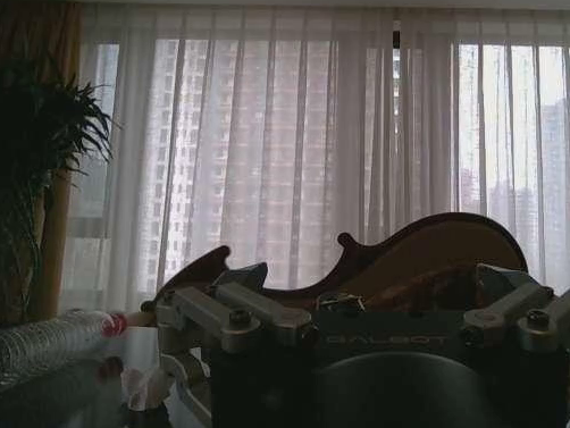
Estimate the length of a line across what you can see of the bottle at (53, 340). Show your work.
True size ≈ 5.8 cm
Endpoints: (45, 321), (63, 365)
Apparent size = √((63 − 45)² + (365 − 321)²) = 48 px
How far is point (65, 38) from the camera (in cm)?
262.9
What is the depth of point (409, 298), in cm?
169.0
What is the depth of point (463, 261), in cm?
187.7
